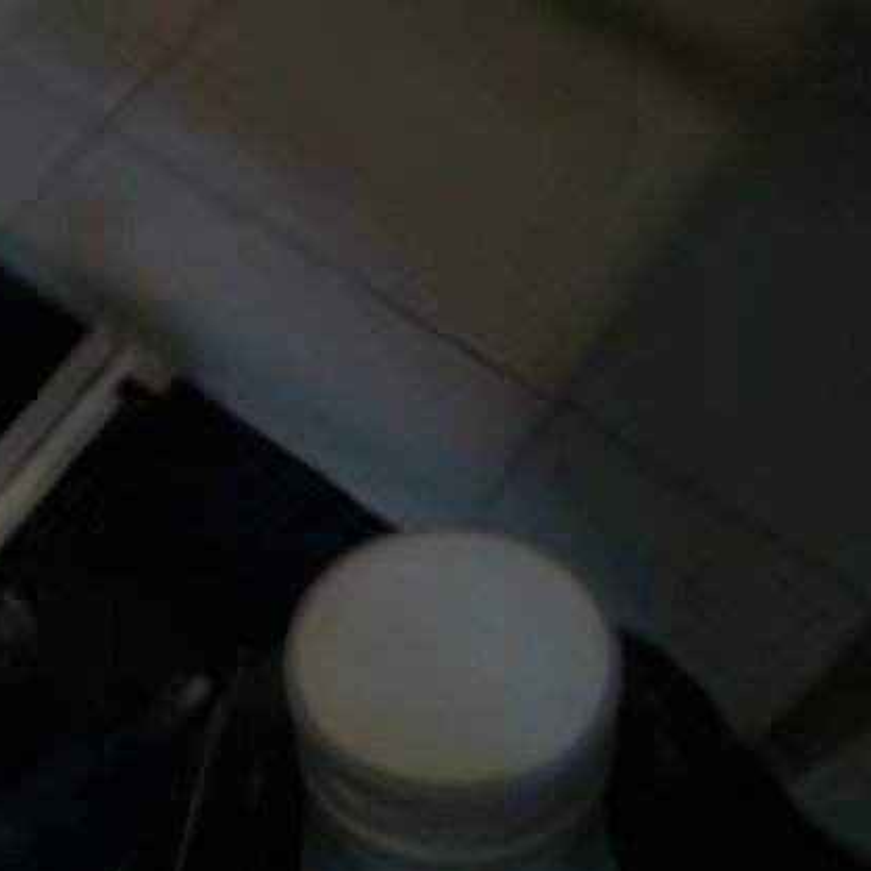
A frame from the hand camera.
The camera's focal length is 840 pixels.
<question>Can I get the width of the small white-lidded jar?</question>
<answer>Approximately 2.9 cm</answer>
